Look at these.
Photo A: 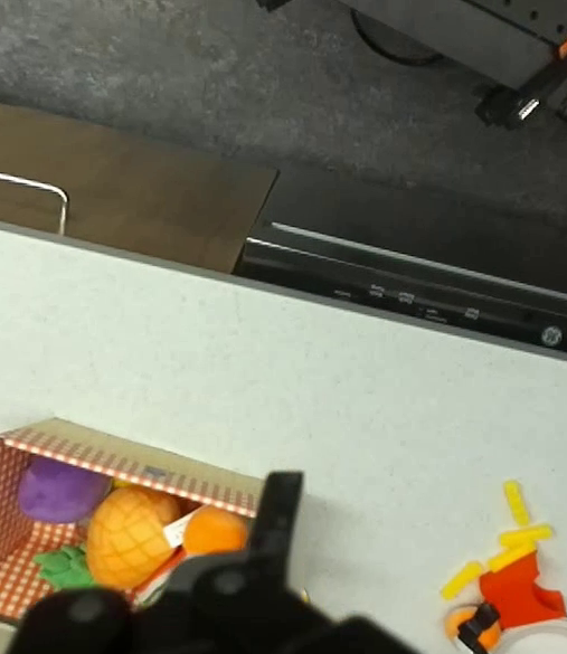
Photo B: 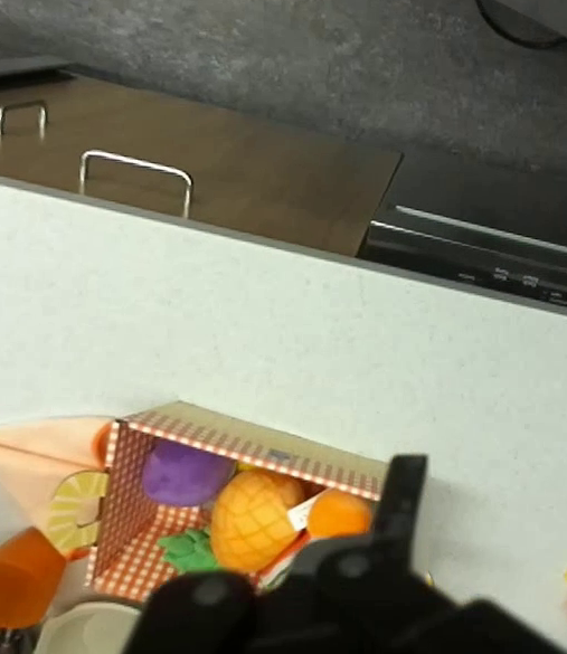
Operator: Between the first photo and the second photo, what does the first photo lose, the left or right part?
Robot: Left
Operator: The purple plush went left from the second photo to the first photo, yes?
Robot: Yes
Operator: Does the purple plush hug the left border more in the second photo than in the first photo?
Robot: No
